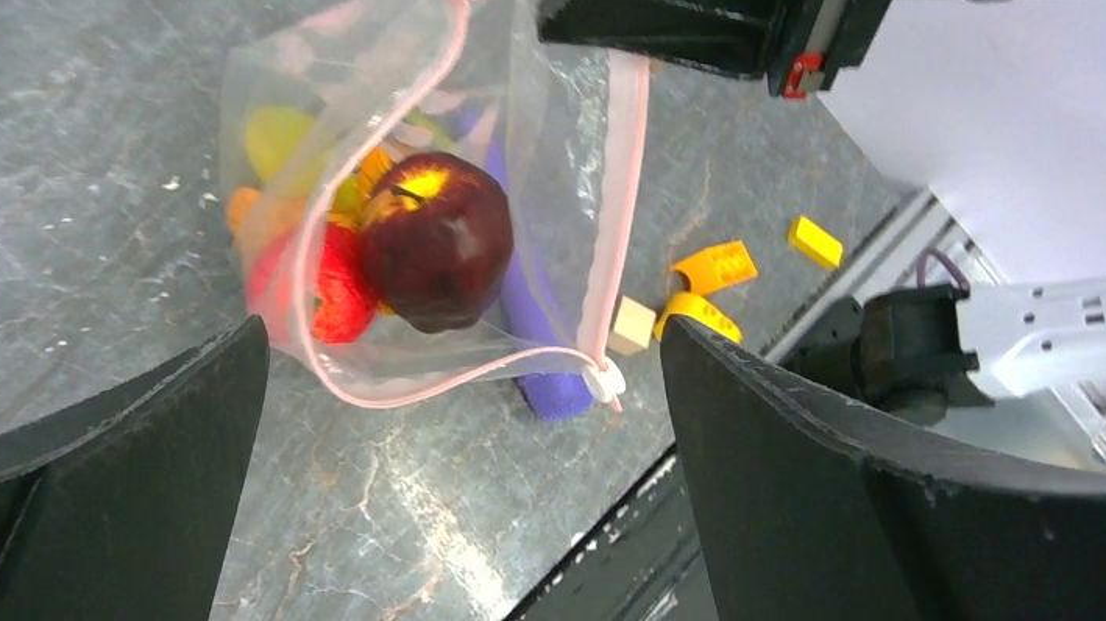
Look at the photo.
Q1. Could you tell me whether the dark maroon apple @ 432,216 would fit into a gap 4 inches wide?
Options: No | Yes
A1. Yes

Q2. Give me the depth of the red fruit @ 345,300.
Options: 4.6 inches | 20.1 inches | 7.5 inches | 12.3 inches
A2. 12.3 inches

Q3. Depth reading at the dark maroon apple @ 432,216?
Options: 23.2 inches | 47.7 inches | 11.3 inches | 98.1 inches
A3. 11.3 inches

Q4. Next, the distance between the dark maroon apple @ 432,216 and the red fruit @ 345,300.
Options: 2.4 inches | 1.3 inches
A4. 2.4 inches

